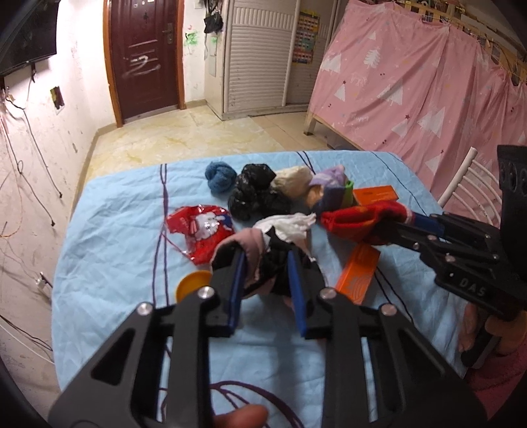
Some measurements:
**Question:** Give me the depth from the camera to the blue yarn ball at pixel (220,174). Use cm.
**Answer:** About 21.9 centimetres.

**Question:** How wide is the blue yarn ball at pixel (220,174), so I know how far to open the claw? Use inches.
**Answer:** 1.3 inches or so.

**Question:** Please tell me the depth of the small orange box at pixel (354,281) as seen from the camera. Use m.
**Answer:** I'd estimate 0.152 metres.

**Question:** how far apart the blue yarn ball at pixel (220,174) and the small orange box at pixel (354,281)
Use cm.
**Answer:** Straight line: 17.2 centimetres.

